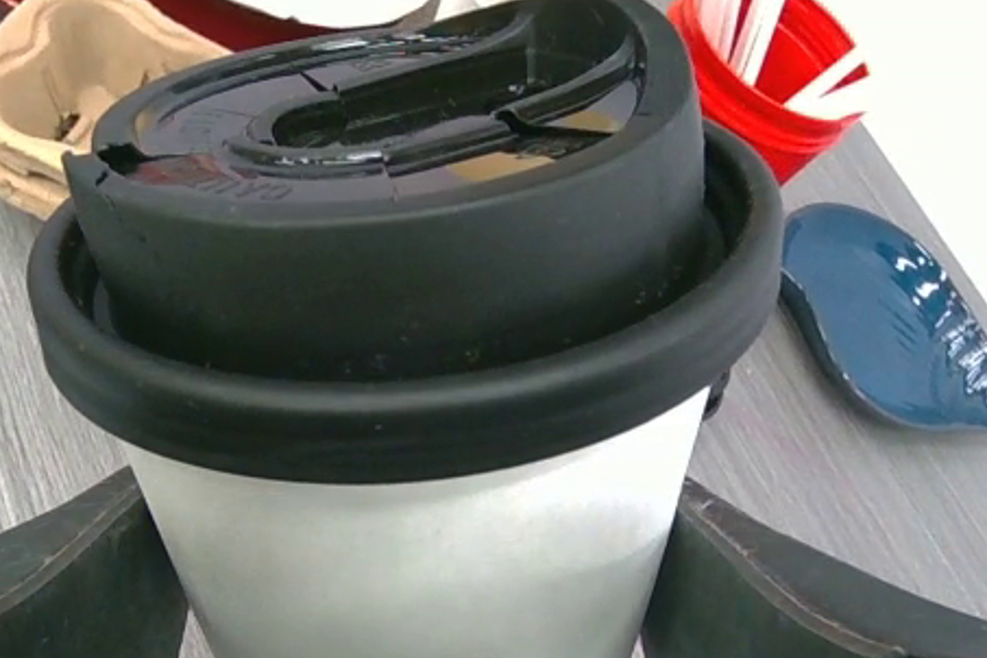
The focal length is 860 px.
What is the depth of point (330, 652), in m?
0.097
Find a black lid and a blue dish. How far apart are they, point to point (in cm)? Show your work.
Black lid: at (469, 192), depth ≈ 7.1 cm
Blue dish: at (881, 312), depth ≈ 56.4 cm
Difference in the image plane ≈ 30.0 cm
Depth difference = 56.4 - 7.1 = 49.3 cm
Total distance = √(difference in the image plane² + depth difference²) = √(30.0² + 49.3²) = 57.7 cm
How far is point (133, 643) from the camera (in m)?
0.113
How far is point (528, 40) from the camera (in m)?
0.109
